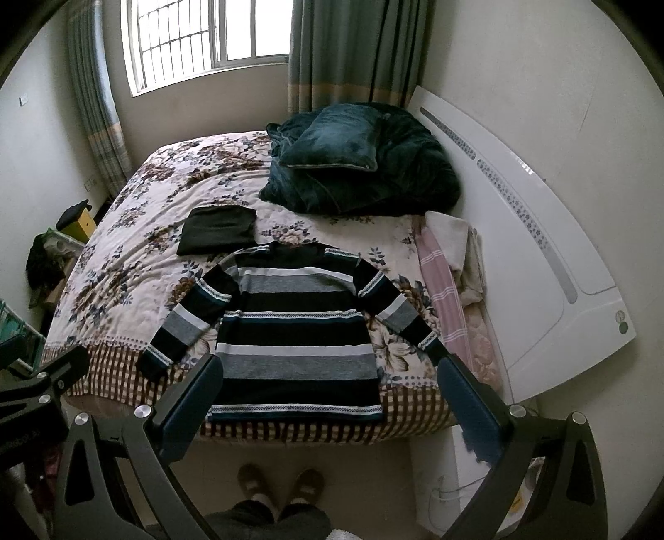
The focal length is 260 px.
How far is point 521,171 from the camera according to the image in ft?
2.079

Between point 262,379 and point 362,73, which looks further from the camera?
point 362,73

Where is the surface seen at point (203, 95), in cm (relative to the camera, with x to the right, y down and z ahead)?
(-95.7, -137.5, 141.0)

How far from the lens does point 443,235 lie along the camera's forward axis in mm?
875

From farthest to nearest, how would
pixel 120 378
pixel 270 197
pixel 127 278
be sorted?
pixel 270 197
pixel 127 278
pixel 120 378

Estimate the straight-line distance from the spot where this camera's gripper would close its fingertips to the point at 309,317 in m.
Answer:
0.606

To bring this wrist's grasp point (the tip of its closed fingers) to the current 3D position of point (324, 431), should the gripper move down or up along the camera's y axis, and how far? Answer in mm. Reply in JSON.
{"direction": "down", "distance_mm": 347}

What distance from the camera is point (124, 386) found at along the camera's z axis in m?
0.525

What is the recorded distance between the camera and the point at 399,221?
1.036 metres

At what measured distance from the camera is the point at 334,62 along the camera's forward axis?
1.269 m

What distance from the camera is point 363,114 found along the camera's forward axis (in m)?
1.119

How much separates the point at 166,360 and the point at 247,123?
1804mm

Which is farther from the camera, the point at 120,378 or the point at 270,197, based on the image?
the point at 270,197

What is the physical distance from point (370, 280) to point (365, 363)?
27.0cm

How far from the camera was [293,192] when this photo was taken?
1.009 meters

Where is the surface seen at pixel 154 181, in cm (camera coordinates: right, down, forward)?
(-103.0, -55.7, 117.1)

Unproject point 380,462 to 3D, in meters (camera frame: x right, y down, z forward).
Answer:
(0.208, 0.758, 0.821)

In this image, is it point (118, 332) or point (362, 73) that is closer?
point (118, 332)

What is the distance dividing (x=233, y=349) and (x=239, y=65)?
193.2 cm

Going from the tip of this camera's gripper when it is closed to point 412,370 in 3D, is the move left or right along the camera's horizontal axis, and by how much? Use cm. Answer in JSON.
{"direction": "right", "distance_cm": 22.8}

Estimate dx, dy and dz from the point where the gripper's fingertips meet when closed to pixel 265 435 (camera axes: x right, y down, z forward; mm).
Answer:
(-160, 361, 408)

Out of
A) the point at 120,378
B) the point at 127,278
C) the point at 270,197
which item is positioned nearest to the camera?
the point at 120,378

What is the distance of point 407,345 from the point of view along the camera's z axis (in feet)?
2.264

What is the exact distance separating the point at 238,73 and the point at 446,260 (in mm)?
1837

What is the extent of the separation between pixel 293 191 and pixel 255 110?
1158 mm

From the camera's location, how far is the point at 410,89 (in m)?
1.392

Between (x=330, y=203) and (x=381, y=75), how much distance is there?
1.212m
